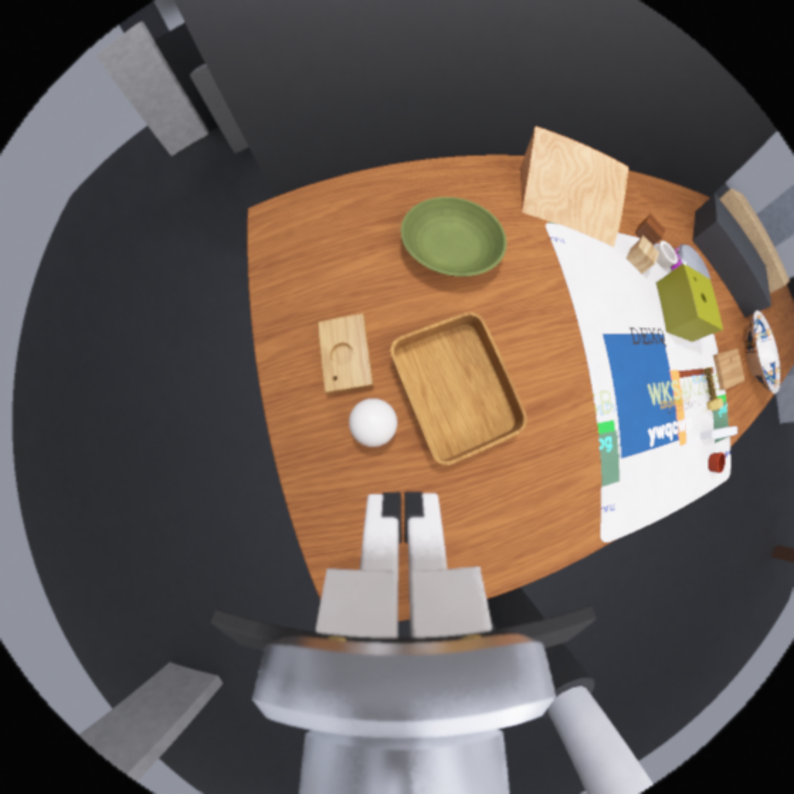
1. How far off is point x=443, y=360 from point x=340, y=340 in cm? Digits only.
10
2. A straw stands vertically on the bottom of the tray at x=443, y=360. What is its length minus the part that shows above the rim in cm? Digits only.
2
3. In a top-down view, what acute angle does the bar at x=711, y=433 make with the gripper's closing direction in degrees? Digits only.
1
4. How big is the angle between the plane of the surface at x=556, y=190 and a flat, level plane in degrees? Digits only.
39
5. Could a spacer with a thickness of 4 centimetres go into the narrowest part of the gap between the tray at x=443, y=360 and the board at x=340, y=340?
No.
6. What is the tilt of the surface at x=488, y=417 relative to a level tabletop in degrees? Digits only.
0
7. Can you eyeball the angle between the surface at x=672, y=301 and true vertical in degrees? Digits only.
0
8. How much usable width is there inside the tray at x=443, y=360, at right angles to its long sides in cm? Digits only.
8
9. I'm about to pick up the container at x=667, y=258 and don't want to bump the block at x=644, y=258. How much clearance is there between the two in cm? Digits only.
3
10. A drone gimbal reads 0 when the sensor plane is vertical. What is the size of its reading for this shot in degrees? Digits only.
82
